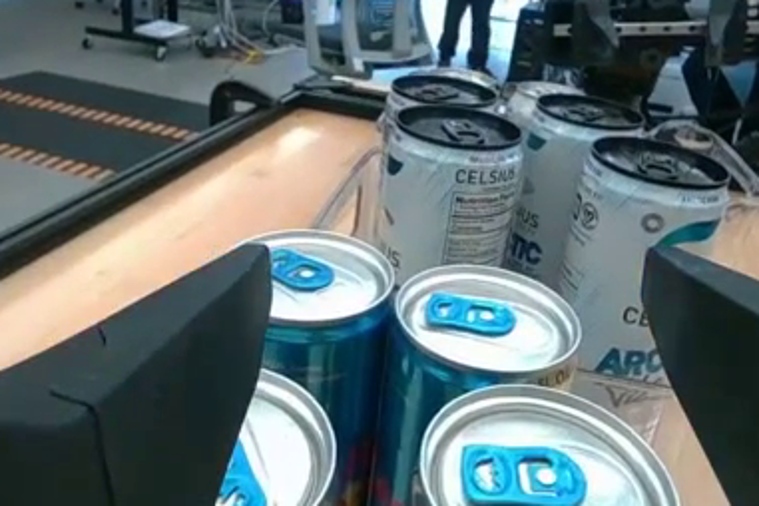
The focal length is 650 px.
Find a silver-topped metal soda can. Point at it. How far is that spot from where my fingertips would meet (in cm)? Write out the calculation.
Where the fingertips would meet: pixel (473, 271), depth ≈ 11.0 cm
Silver-topped metal soda can: pixel (524, 449), depth ≈ 13.6 cm
Forward = object depth - fingertip depth = 13.6 - 11.0 = 2.6 cm
Right of the fingertips ≈ 1.3 cm
Down from the fingertips ≈ 4.2 cm
Distance = sqrt(forward^2 + right^2 + down^2) = sqrt(2.6^2 + 1.3^2 + 4.2^2) = 5.1 cm
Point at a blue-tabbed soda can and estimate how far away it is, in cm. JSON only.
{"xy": [331, 271], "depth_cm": 19.6}
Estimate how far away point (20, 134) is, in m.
2.937
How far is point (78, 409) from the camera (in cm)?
5.7
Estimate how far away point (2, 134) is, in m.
2.914
